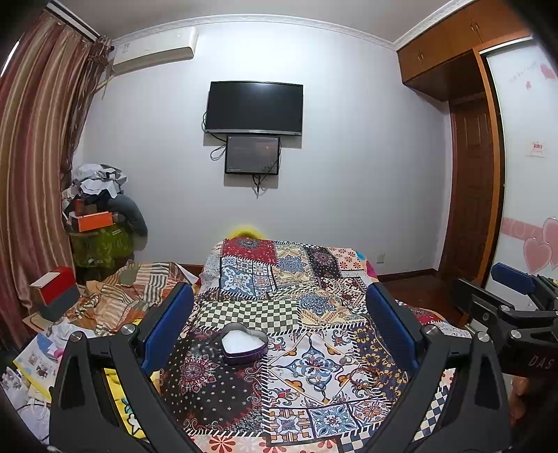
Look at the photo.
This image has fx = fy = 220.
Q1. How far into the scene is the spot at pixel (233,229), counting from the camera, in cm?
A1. The camera is 167.0 centimetres from the spot at pixel (233,229).

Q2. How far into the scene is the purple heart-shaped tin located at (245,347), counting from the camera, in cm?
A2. The camera is 37.7 centimetres from the purple heart-shaped tin located at (245,347).

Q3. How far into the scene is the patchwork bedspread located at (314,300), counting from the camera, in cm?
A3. The camera is 55.3 centimetres from the patchwork bedspread located at (314,300).

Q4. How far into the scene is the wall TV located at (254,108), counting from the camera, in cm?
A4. The camera is 143.5 centimetres from the wall TV located at (254,108).

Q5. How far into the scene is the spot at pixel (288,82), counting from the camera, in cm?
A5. The camera is 147.7 centimetres from the spot at pixel (288,82).

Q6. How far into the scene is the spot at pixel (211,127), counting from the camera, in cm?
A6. The camera is 142.8 centimetres from the spot at pixel (211,127).

